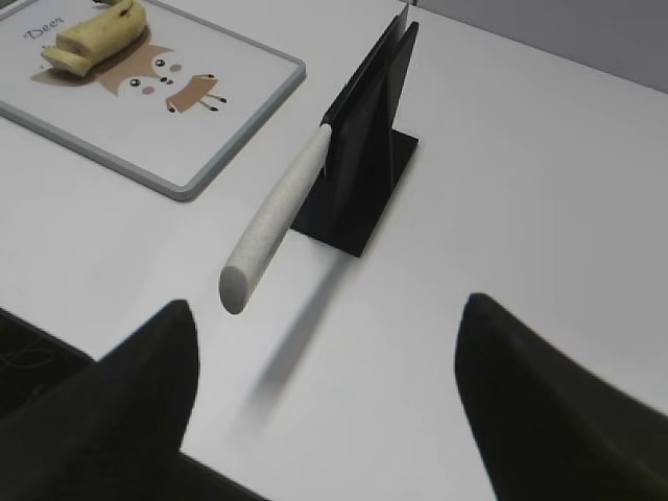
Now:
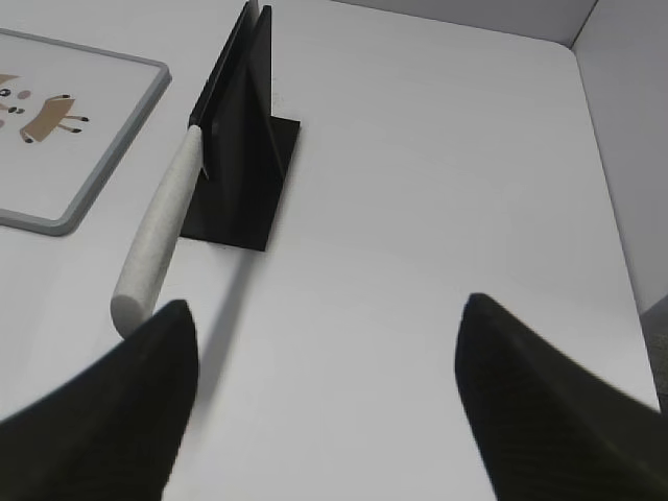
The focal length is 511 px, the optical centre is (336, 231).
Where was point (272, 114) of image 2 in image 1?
[394, 127]
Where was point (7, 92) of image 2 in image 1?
[162, 63]
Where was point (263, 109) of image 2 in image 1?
[389, 121]
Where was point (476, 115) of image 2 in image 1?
[604, 167]
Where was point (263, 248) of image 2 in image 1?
[359, 254]
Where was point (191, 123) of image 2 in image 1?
[324, 122]
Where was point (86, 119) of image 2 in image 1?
[224, 100]
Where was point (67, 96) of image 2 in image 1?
[212, 76]
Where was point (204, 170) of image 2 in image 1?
[324, 168]
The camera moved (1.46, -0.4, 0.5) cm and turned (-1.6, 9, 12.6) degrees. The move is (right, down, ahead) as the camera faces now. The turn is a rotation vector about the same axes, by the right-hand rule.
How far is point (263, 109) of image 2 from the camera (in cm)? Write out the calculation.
Match in image 1: (389, 121)
Lens distortion: small
With the camera's turn undone = (389, 121) rotated by (1.6, -9, -12.6) degrees = (282, 106)
Shift in x = 282 - 263 = 19 px
Pixels from centre = 282 - 336 = -54 px
Depth = (focal length · move right - pixels from centre · move ahead) / shift = (511 · 1.46 - (-54) · 0.5) / 19 = (746.06 - (-27)) / 19 = 773.06 / 19 = 40.7 cm
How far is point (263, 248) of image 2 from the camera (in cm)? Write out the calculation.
Match in image 1: (359, 254)
Lens distortion: small
With the camera's turn undone = (359, 254) rotated by (1.6, -9, -12.6) degrees = (282, 243)
Shift in x = 282 - 263 = 19 px
Pixels from centre = 282 - 336 = -54 px
Depth = (focal length · move right - pixels from centre · move ahead) / shift = (511 · 1.46 - (-54) · 0.5) / 19 = (746.06 - (-27)) / 19 = 773.06 / 19 = 40.7 cm
